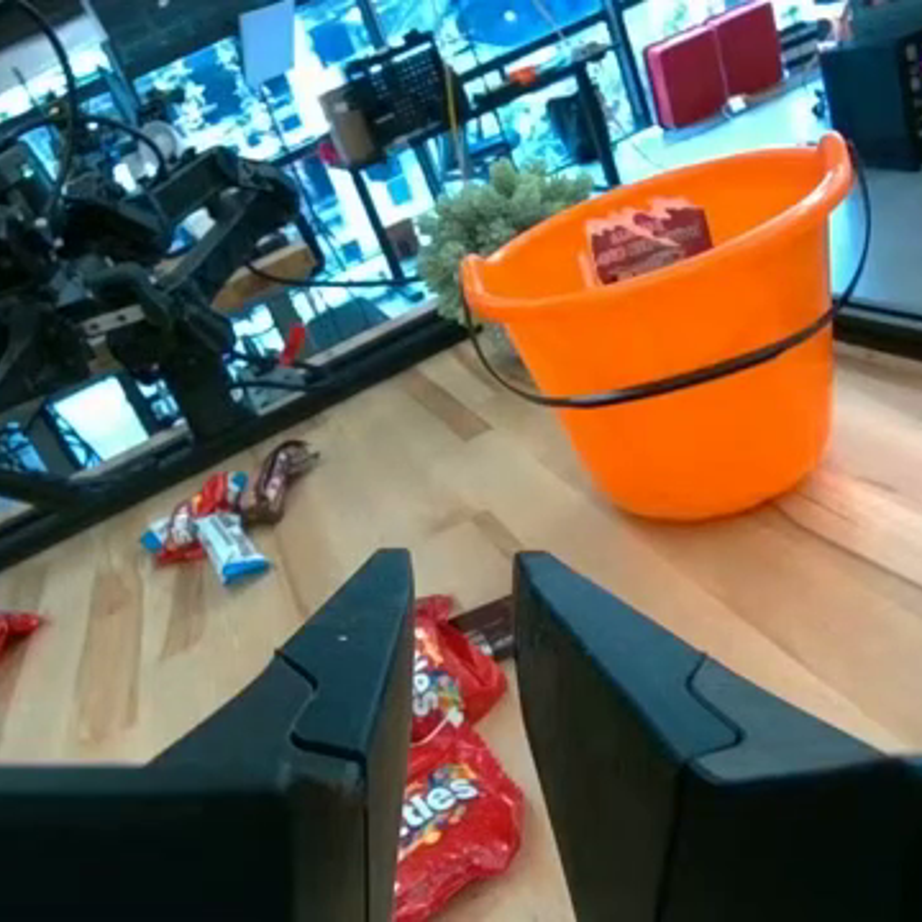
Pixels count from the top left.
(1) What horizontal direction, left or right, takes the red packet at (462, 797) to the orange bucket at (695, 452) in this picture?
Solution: right
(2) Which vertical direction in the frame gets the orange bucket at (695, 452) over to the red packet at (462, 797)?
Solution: down
